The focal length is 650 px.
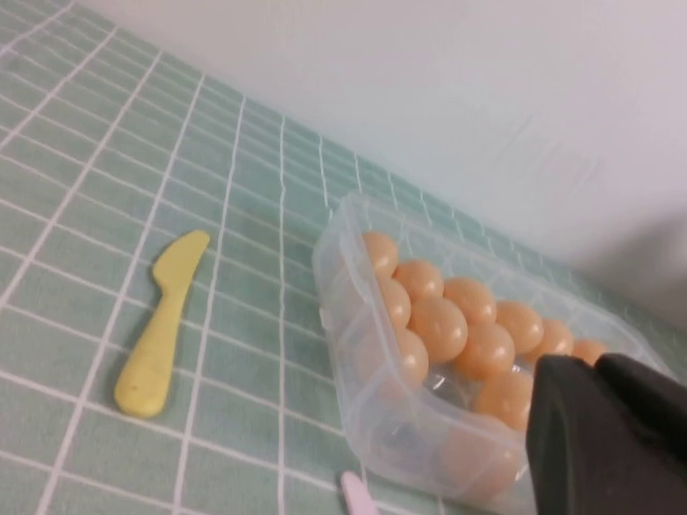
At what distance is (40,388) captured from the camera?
265 mm

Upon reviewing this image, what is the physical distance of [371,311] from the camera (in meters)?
0.35

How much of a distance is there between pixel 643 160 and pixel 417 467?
0.59 meters

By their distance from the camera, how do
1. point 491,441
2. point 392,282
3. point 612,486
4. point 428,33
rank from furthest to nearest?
point 428,33, point 392,282, point 491,441, point 612,486

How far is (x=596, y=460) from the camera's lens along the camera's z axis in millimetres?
76

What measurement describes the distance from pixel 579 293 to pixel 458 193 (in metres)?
0.19

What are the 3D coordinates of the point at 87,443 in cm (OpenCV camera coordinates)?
(-10.0, 7.0, 25.6)

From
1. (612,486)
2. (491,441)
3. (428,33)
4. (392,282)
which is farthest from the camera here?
(428,33)

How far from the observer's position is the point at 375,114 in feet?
2.38

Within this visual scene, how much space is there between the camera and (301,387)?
358mm

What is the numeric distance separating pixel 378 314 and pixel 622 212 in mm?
587

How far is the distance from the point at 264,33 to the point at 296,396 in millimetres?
444

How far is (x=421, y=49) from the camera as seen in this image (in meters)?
0.69

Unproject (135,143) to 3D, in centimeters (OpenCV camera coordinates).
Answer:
(-15.2, -8.8, 47.7)

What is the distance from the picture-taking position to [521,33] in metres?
0.68

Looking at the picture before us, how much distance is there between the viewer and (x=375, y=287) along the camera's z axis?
0.36 meters

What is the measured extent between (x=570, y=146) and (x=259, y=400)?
22.37 inches

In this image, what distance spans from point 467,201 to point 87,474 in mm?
621

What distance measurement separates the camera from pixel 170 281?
1.174 ft

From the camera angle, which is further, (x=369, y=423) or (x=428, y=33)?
(x=428, y=33)

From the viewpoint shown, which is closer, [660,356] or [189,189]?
[189,189]

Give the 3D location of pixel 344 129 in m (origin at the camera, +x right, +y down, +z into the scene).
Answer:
(-0.002, -0.151, 0.732)

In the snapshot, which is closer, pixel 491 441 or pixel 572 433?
pixel 572 433
